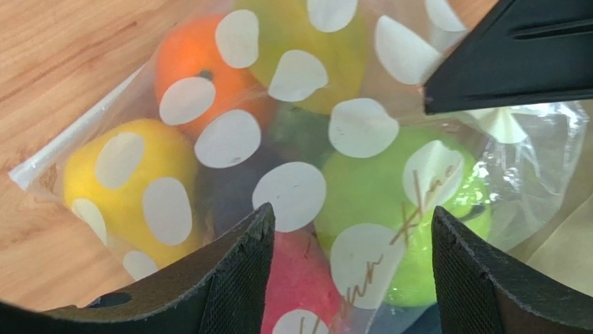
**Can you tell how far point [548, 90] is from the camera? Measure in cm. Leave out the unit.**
14.0

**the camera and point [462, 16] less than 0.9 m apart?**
Yes

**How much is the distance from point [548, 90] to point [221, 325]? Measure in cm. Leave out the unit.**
12.3

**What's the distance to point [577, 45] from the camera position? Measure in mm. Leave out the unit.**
135

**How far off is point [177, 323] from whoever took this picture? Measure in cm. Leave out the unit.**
7.2

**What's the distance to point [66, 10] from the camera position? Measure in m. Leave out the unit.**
0.308

